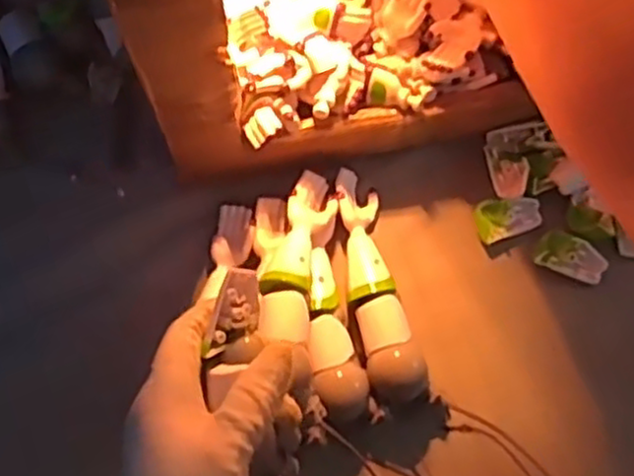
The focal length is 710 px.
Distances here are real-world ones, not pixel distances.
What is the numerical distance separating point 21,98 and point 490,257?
352mm

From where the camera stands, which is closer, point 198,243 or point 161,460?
point 161,460

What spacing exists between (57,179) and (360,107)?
0.227 m

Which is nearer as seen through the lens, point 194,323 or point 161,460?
point 161,460

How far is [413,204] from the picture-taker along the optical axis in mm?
513

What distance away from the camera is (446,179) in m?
0.518

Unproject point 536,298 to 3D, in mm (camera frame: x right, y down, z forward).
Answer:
(146, 37, 505)

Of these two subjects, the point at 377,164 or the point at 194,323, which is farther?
the point at 377,164

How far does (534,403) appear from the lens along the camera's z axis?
0.493m

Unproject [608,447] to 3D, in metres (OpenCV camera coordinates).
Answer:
(0.181, 0.126, 0.488)

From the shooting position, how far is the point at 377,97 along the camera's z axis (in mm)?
461

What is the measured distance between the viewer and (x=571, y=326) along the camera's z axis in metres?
0.501

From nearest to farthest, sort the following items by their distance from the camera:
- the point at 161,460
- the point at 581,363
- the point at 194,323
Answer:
the point at 161,460 < the point at 194,323 < the point at 581,363

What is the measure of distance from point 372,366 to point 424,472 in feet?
0.230

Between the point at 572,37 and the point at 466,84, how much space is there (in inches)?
6.17

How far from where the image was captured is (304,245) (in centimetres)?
45.8

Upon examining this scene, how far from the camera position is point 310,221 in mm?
473

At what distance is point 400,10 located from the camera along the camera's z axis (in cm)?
45.9

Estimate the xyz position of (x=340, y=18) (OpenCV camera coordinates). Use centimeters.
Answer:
(1.5, -14.6, 45.6)

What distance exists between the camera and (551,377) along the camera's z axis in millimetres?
498

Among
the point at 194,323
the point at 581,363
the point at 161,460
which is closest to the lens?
the point at 161,460

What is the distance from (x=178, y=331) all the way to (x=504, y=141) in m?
0.278

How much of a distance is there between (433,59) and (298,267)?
157 millimetres
